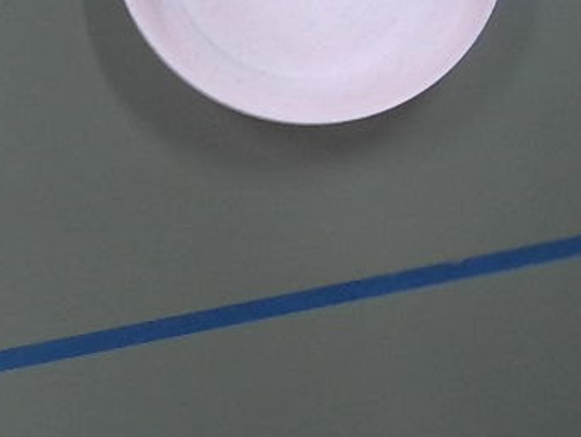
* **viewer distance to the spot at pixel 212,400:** 38 cm
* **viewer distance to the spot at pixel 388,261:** 39 cm
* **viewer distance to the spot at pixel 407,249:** 39 cm
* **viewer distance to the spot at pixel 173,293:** 38 cm
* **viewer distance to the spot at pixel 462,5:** 38 cm
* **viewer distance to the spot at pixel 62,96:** 38 cm
